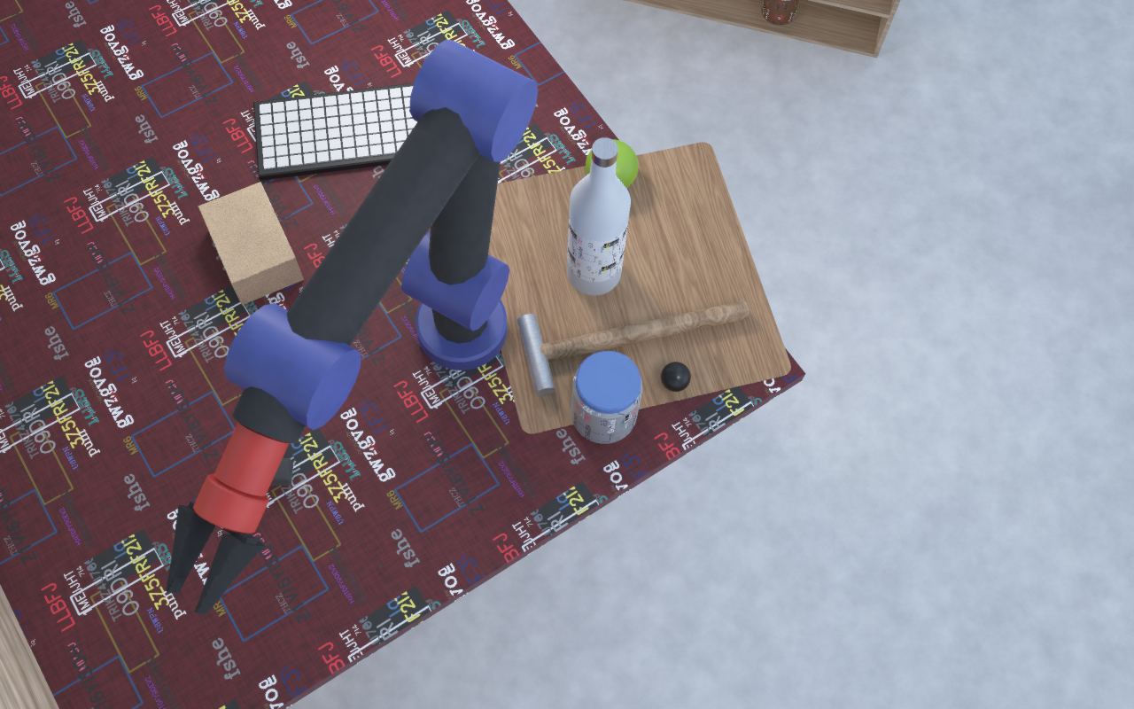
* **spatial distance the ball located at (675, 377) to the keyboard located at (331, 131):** 0.62 meters
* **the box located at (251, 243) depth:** 1.60 meters
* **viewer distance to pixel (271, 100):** 1.76 meters
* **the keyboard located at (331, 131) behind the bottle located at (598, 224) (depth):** 0.25 meters
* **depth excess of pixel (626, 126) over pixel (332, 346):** 1.56 meters
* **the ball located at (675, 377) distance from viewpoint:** 1.57 meters
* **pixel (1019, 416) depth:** 2.48 meters
